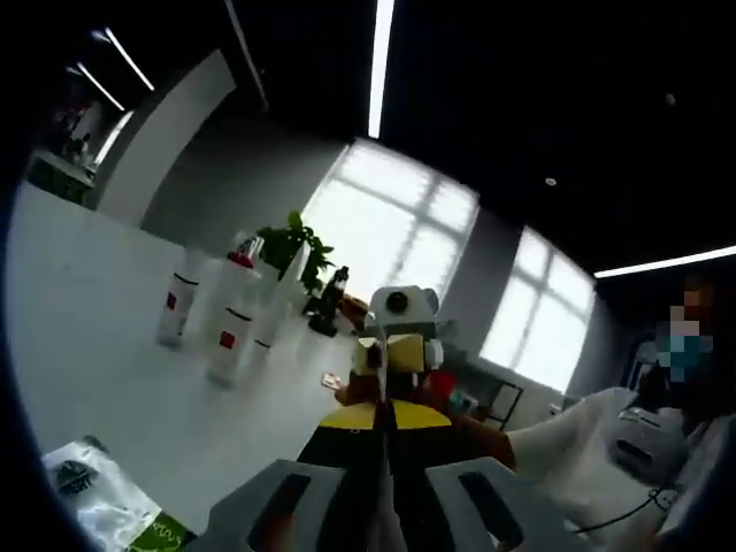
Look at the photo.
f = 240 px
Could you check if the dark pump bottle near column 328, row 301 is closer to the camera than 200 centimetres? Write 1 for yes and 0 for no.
1
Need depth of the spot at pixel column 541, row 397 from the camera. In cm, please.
225.0 centimetres.
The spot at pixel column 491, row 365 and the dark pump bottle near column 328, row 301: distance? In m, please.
2.111 metres.
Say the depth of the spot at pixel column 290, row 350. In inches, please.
18.1 inches.
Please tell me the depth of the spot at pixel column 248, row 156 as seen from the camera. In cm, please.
232.5 centimetres.
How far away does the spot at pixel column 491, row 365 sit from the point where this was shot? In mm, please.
2302 millimetres.
